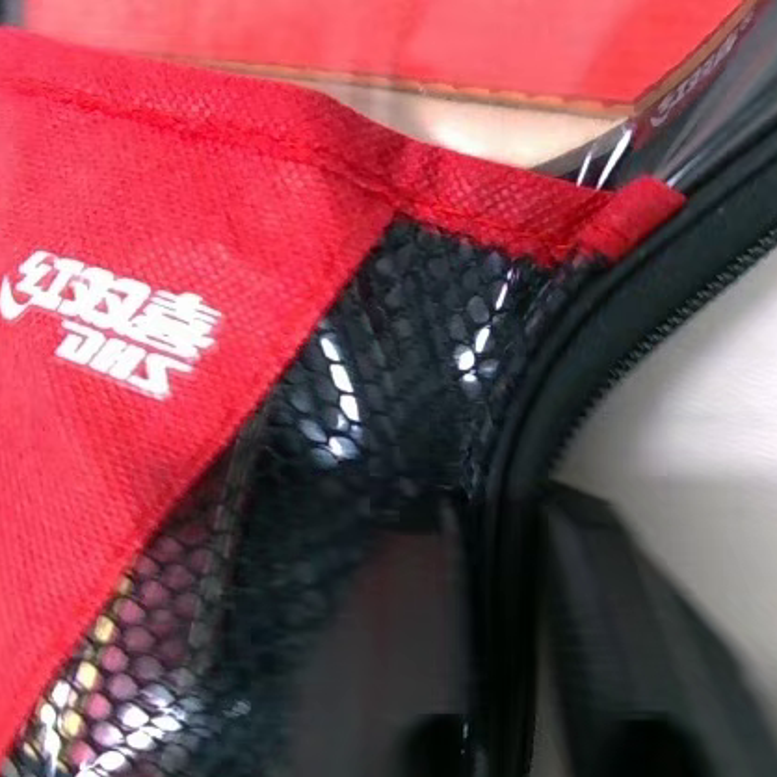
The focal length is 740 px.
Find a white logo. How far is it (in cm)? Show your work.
Location: (134, 333)
Edges: (84, 366), (122, 277)
Span in pixels = √((122 - 84)² + (366 - 277)²) = 97 px
Actual span ≈ 1.4 cm
Depth = focal length × actual span / span in pixels = 740 × 1.4 / 97 = 10.7 cm
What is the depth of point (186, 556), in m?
0.10
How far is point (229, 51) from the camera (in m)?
0.12
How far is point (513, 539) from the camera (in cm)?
8.6
